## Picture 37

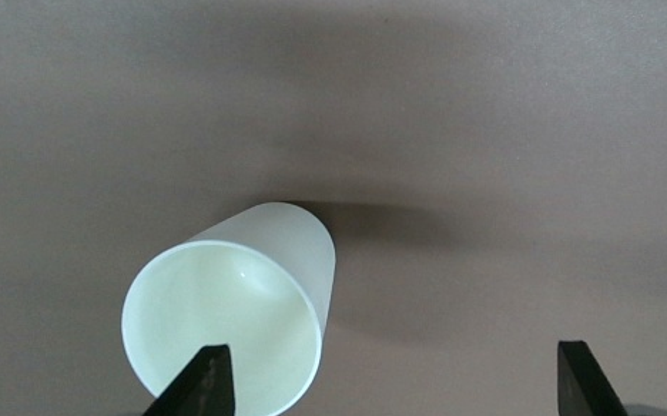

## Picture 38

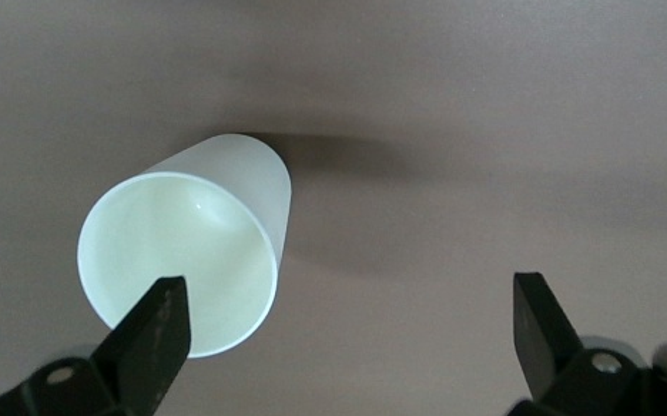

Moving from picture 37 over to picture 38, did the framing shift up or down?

down

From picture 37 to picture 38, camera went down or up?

down

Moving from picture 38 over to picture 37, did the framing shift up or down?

up

